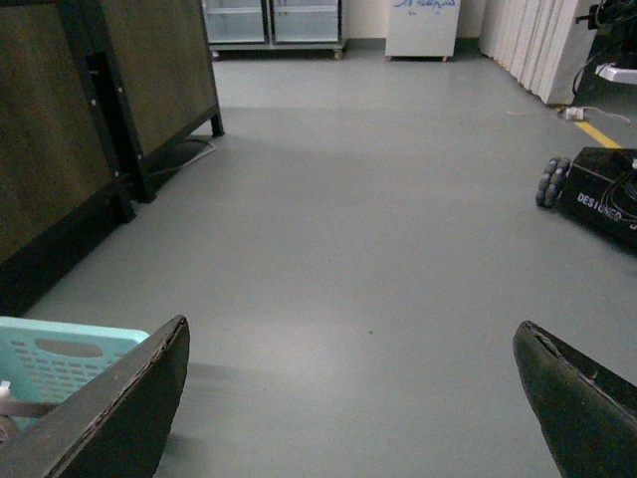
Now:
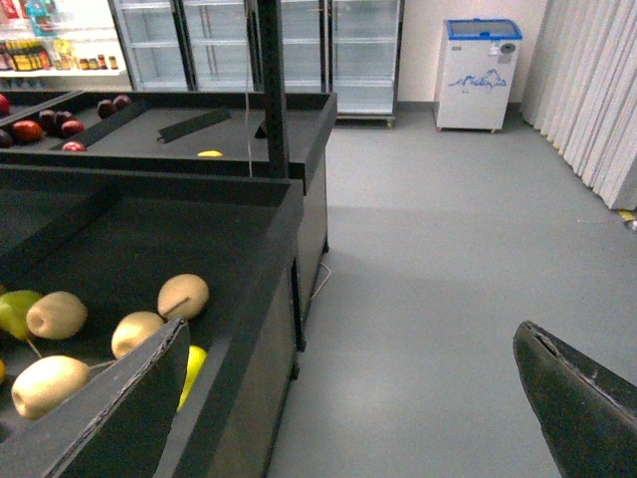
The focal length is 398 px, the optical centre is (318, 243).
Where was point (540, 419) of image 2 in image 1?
on the gripper
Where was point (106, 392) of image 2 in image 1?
on the gripper
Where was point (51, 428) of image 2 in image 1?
on the gripper
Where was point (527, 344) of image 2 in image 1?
on the gripper
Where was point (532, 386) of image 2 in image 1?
on the gripper
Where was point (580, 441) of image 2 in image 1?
on the gripper
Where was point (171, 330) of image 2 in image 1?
on the gripper
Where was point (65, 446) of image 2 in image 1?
on the gripper
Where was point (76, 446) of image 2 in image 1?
on the gripper
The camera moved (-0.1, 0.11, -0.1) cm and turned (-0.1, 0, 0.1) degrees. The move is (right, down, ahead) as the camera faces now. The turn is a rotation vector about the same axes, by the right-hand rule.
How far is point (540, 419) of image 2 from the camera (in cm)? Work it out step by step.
Same point in image 1: it moves with the camera, so can't triangulate
Depth by eye ≈ 9.0 cm
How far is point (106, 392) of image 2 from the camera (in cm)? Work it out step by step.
Same point in image 1: it moves with the camera, so can't triangulate
Depth by eye ≈ 7.1 cm
